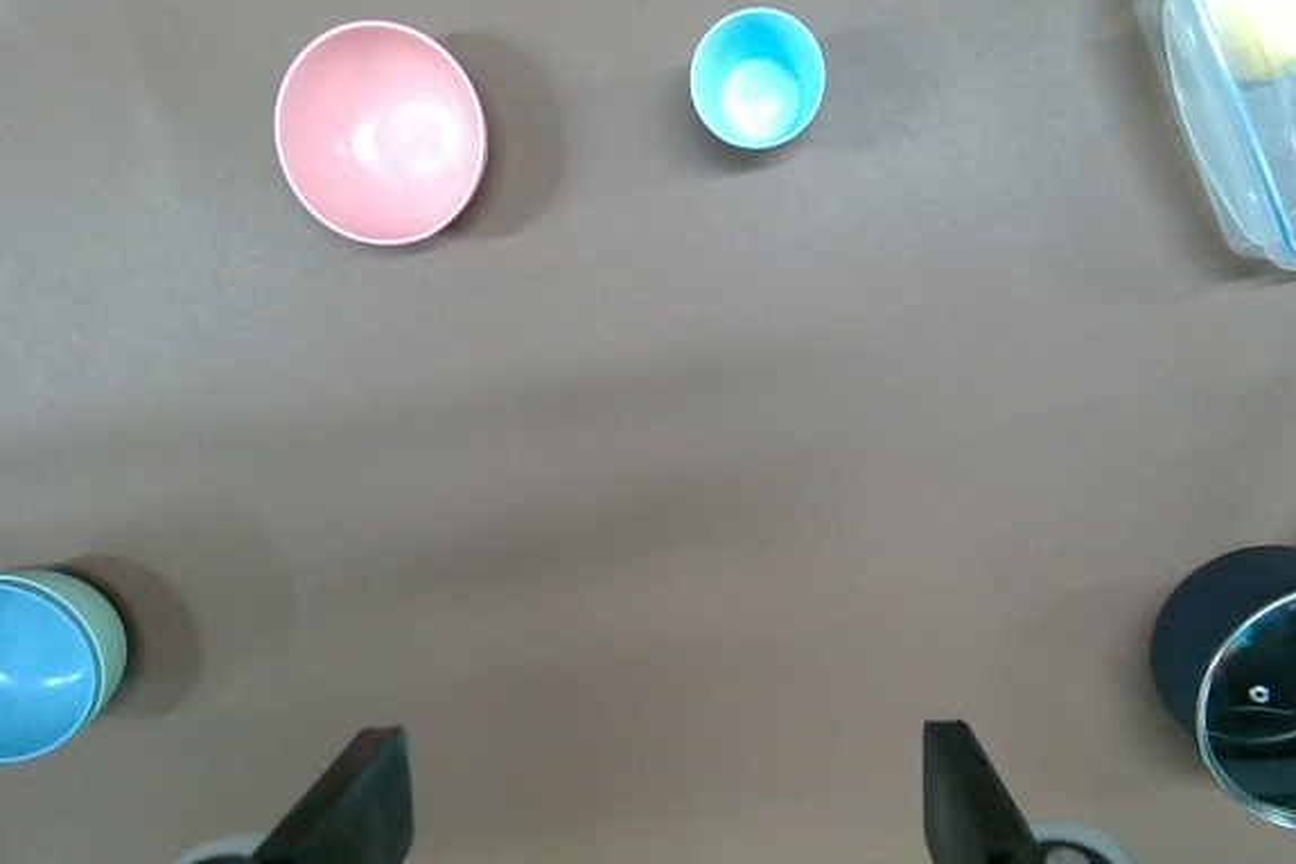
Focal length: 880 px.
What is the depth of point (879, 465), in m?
0.618
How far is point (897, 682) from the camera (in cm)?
64.9
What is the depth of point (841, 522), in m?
0.627
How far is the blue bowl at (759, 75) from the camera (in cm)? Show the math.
Physical span ≈ 9.1 cm
Edges: (757, 7), (757, 147)
Span in the image = 147 − 7 = 140 px
Depth = focal length × physical span ÷ span in the image = 880 × 9.1 ÷ 140 = 57.2 cm
